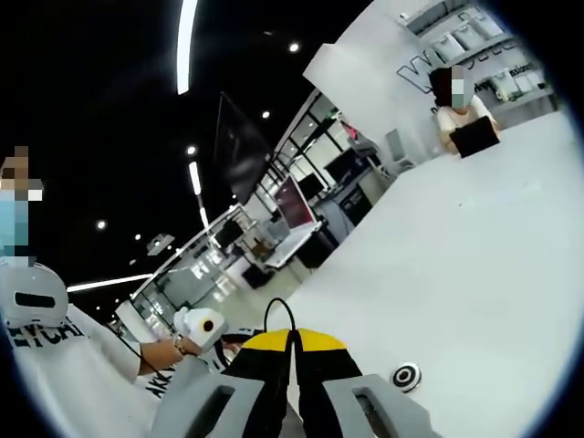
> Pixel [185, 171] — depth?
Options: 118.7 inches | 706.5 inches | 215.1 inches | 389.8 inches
118.7 inches
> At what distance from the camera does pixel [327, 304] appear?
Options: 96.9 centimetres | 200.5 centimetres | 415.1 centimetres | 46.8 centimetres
46.8 centimetres
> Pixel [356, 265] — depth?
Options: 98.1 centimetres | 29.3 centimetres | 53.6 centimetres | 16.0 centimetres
53.6 centimetres
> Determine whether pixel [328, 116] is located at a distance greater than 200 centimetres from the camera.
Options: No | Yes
Yes
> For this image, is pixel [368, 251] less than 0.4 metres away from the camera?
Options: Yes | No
No
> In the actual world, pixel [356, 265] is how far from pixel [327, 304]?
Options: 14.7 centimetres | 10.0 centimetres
14.7 centimetres
